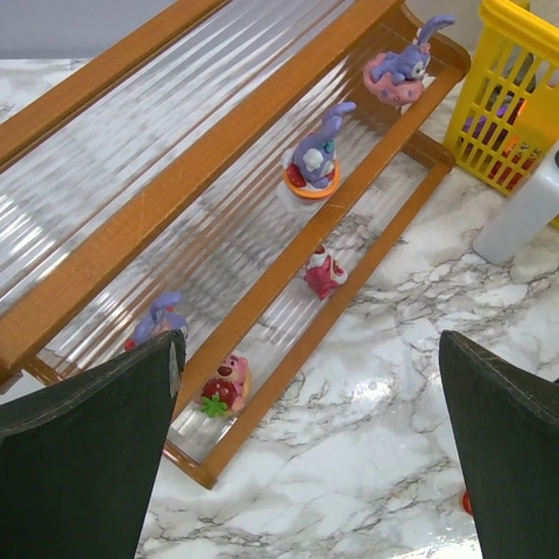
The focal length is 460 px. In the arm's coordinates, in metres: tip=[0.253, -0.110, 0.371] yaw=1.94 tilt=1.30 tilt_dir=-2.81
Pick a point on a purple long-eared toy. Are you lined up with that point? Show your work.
Purple long-eared toy: at (315, 151)
Where the gripper would land, going straight down: (275, 444)
Error right in the image ≈ 0.013 m
Error up in the image ≈ 0.184 m
Image right, in the arm's axes = (cos(yaw), sin(yaw)) = (cos(1.94), sin(1.94)) = (-0.361, 0.933)
Image up, in the arm's axes = (-sin(yaw), cos(yaw)) = (-0.933, -0.361)
Move = error right × image right + error up × image up = 0.013 × (-0.361, 0.933) + 0.184 × (-0.933, -0.361) = (-0.176, -0.054) m
New position = tip + move = (0.253, -0.110) + (-0.176, -0.054) = (0.077, -0.164) m
Distance to move = √((-0.176)² + (-0.054)²) = 0.184 m
Lined up (within 0.02 m)? 0.184 ≥ 0.02, so no
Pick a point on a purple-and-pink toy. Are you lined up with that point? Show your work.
Purple-and-pink toy: at (391, 76)
Where the gripper would land, going straight down: (275, 444)
Error right in the image ≈ 0.089 m
Error up in the image ≈ 0.314 m
Image right, in the arm's axes = (cos(yaw), sin(yaw)) = (cos(1.94), sin(1.94)) = (-0.361, 0.933)
Image up, in the arm's axes = (-sin(yaw), cos(yaw)) = (-0.933, -0.361)
Move = error right × image right + error up × image up = 0.089 × (-0.361, 0.933) + 0.314 × (-0.933, -0.361) = (-0.325, -0.030) m
New position = tip + move = (0.253, -0.110) + (-0.325, -0.030) = (-0.072, -0.140) m
Distance to move = √((-0.325)² + (-0.030)²) = 0.326 m
Lined up (within 0.02 m)? 0.326 ≥ 0.02, so no
